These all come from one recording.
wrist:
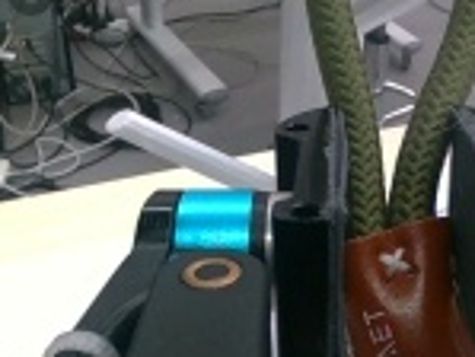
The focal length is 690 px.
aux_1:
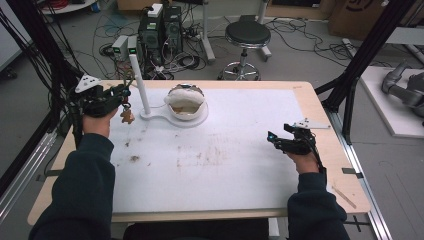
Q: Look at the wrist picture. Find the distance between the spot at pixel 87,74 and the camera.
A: around 5.8 ft
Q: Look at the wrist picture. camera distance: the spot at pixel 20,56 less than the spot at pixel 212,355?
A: no
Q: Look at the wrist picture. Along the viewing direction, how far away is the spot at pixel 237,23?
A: around 6.7 ft
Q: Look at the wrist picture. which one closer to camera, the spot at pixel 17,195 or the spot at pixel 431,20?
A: the spot at pixel 17,195
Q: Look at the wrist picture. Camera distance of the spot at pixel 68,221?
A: around 1.3 ft
